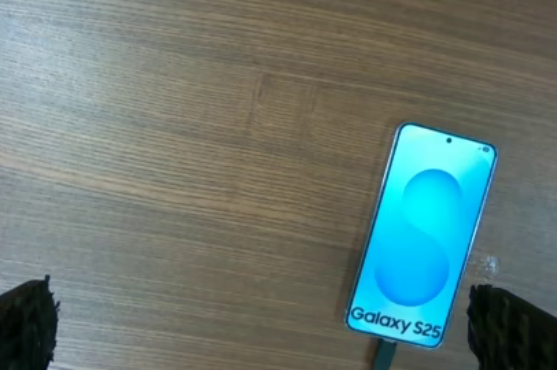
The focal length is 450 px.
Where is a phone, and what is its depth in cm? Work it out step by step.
Pixel: (442, 163)
Endpoints: (393, 339), (450, 133)
Apparent size = sqrt((450 - 393)**2 + (339 - 133)**2) = 214 px
True size ~ 14.5 cm
Distance from the camera = focal length * true size / apparent size = 450 * 14.5 / 214 = 30.5 cm
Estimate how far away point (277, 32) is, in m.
0.294
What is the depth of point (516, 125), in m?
0.306
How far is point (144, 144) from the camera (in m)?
0.295
